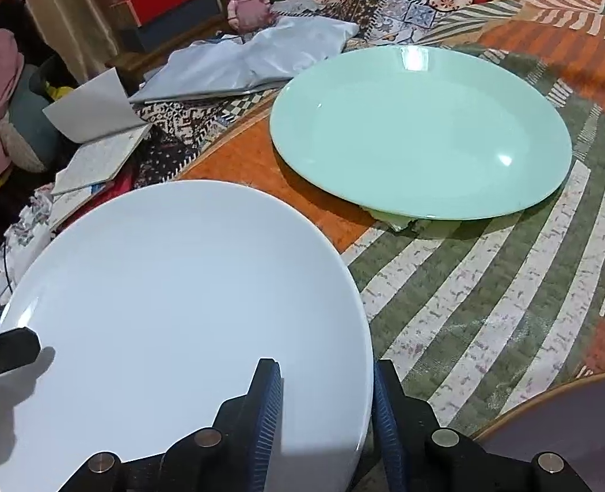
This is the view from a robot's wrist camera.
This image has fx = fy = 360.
**Question:** Say whether the pink toy at (246,0) is located less than 300mm from the camera that shot this. Answer yes or no.
**Answer:** no

**Question:** Compute the depth of the mint green plate at (418,133) in camera coordinates.
**Answer:** 197mm

**Question:** Find the distance between pixel (150,408) and the camera.
**Answer:** 123mm

**Question:** Distance of pixel (356,401) from the lens?
**Answer:** 101mm

**Question:** How do pixel (459,462) and pixel (362,9) compare, which is closer to the camera?
**Answer:** pixel (459,462)

**Question:** I need to know which is nearer the camera, pixel (402,56) or pixel (294,164).
**Answer:** pixel (294,164)

